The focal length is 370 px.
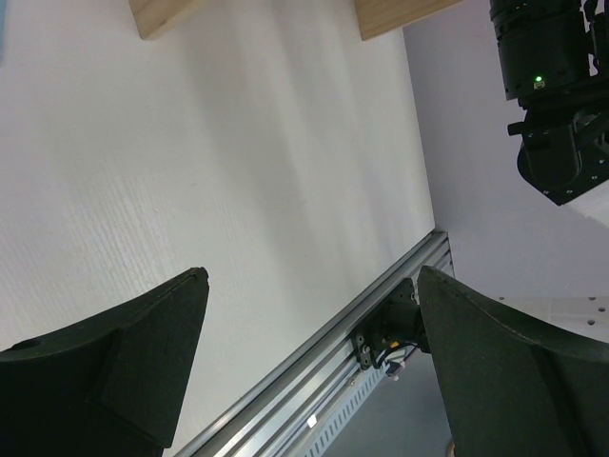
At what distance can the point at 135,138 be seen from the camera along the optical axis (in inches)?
12.79

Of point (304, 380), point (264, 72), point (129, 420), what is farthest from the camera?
point (304, 380)

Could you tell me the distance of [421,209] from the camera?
75.6 cm

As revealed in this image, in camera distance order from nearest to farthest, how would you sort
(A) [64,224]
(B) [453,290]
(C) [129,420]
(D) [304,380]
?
(C) [129,420] → (B) [453,290] → (A) [64,224] → (D) [304,380]

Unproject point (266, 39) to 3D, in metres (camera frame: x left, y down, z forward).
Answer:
(0.051, -0.227, 0.442)

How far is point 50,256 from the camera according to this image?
276 mm

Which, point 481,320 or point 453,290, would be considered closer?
point 481,320

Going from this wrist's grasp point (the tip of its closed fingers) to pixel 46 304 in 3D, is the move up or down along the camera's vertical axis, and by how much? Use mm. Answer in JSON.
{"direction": "down", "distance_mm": 37}

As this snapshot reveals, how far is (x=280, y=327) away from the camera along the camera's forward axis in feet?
1.489

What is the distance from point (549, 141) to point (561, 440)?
28.3 cm

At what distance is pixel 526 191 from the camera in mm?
718

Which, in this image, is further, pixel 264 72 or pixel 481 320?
pixel 264 72

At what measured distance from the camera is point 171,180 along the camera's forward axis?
0.350 metres

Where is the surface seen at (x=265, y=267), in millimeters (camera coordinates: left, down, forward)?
(52, 44, 437)

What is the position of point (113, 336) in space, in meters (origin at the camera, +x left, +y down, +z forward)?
(0.044, 0.024, 0.082)

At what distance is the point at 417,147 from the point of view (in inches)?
29.27

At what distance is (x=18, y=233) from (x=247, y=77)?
273 millimetres

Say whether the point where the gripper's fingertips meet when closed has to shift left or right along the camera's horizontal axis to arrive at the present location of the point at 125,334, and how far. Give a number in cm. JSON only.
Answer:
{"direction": "left", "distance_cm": 4.4}

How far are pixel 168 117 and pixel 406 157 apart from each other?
19.03 inches

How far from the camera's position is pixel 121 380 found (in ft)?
0.277

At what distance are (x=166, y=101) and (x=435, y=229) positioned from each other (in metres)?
0.680

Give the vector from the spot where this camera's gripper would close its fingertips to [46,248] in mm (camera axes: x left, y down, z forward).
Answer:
(197, -5, 125)

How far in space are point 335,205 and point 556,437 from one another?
18.91 inches

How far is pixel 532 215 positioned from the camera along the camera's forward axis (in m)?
0.727

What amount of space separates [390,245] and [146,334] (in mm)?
593

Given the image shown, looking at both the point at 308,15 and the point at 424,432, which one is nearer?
the point at 308,15

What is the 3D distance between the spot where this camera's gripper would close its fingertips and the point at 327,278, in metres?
0.380
